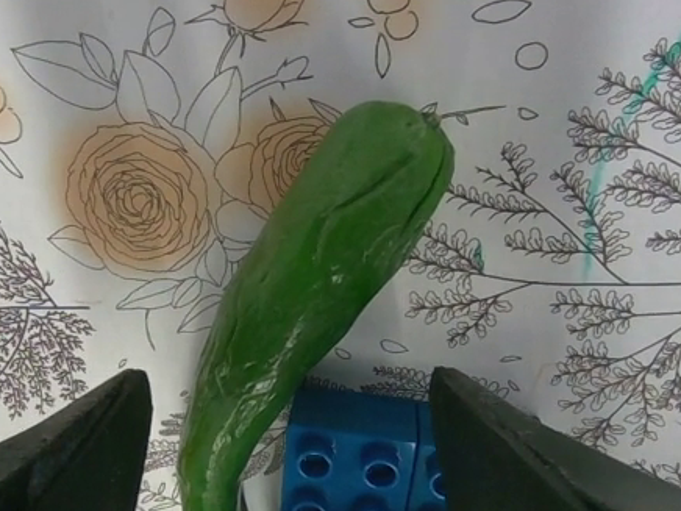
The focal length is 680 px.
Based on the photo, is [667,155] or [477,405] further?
[667,155]

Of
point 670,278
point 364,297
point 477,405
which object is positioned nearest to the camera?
point 477,405

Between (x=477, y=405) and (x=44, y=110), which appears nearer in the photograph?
(x=477, y=405)

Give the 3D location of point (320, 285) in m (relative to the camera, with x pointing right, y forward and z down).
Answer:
(-0.004, 0.135, 0.006)

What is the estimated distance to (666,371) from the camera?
170 mm

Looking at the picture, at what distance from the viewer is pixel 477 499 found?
11.3cm

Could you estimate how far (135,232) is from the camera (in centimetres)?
16.8

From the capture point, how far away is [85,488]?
9.9cm

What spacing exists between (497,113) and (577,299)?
49 mm

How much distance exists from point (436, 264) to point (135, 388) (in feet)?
0.250

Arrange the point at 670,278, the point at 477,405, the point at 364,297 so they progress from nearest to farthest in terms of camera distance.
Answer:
1. the point at 477,405
2. the point at 364,297
3. the point at 670,278

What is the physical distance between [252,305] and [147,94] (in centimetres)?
5.6

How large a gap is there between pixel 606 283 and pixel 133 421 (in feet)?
0.367

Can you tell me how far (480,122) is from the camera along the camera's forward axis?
152 mm

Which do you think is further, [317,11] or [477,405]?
[317,11]

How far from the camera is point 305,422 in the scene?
0.163 metres

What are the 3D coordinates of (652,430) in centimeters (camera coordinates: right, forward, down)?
(8.0, 17.6, 4.5)

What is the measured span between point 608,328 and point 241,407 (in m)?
0.090

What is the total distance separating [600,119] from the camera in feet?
0.493

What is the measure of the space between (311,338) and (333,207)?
1.10 inches

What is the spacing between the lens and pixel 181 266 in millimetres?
170

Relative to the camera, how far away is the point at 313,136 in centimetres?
15.6

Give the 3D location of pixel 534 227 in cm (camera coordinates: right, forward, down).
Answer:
(4.4, 16.0, -0.6)
